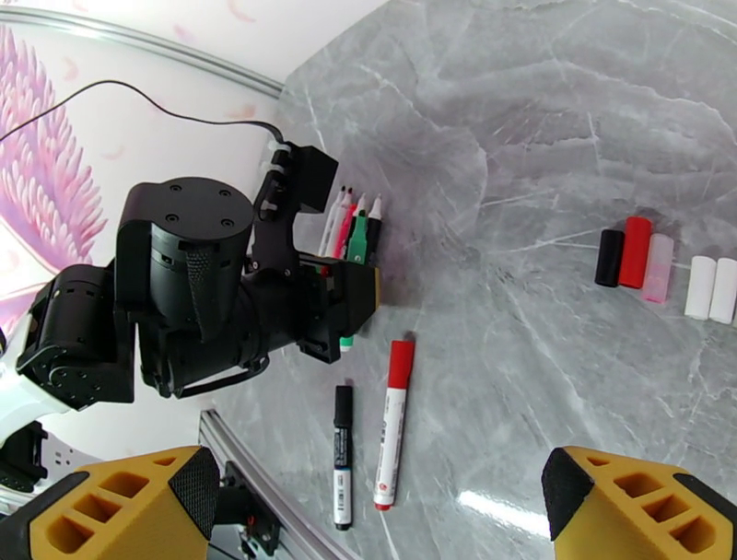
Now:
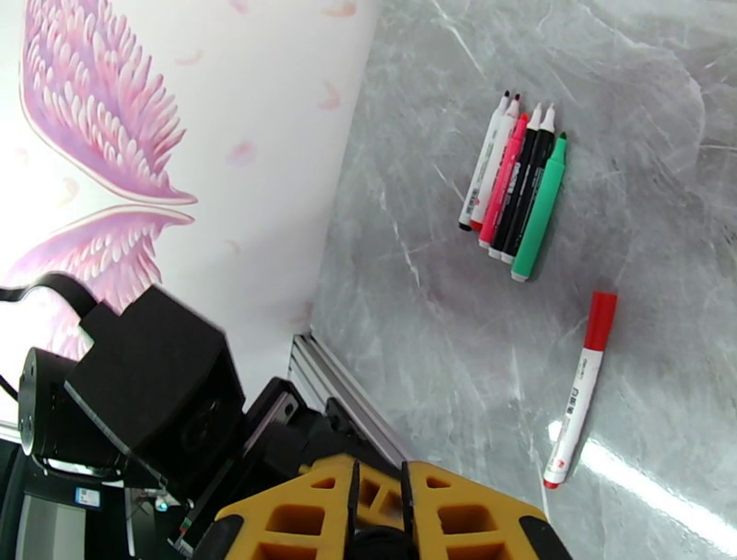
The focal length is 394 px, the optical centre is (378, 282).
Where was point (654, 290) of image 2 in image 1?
[442, 333]
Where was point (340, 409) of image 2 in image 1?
[236, 470]
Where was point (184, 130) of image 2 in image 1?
[106, 220]
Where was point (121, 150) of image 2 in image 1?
[54, 232]
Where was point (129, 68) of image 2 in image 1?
[64, 157]
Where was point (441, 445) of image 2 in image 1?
[306, 487]
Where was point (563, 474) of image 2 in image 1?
[390, 497]
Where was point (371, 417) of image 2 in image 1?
[257, 473]
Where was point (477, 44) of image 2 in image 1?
[332, 145]
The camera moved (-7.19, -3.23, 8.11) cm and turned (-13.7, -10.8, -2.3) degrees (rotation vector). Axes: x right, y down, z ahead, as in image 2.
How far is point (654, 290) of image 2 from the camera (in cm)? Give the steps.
In image 1: (442, 333)
Lens distortion: too large to triangulate
Depth by eye ≈ 19.8 cm
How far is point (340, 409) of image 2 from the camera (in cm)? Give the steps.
In image 1: (236, 470)
Lens distortion: too large to triangulate
Depth by eye ≈ 54.4 cm
